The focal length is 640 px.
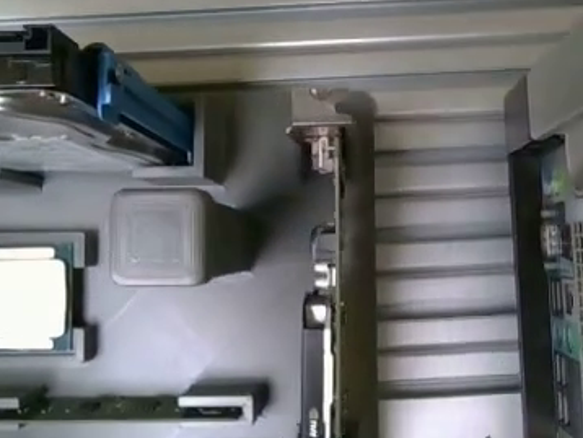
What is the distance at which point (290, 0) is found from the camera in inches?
13.43

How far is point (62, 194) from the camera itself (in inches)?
13.41

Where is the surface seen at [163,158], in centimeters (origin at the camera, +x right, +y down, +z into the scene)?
(-5.6, -2.7, 29.4)

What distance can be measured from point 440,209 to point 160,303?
15.1cm

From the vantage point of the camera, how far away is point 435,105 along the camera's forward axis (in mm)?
330

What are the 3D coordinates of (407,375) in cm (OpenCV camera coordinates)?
(6.0, 8.1, 32.6)

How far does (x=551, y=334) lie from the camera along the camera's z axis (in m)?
0.299

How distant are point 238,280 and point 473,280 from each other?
12.0 centimetres

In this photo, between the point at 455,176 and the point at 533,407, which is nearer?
the point at 533,407

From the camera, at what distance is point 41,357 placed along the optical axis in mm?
327

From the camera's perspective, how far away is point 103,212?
33.8 centimetres

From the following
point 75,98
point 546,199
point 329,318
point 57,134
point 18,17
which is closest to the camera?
point 75,98

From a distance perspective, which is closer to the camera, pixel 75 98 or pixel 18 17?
pixel 75 98

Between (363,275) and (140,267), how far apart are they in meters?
0.156

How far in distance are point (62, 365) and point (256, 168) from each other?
140mm

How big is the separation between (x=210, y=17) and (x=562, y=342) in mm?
242

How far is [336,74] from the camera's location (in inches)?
13.26

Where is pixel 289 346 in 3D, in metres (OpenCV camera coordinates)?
(-0.001, 0.064, 0.327)

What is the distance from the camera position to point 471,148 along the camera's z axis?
1.072 ft

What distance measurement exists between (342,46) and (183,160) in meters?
0.105

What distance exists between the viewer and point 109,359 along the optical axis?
335 millimetres

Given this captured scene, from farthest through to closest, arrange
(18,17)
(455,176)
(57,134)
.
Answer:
(18,17), (455,176), (57,134)
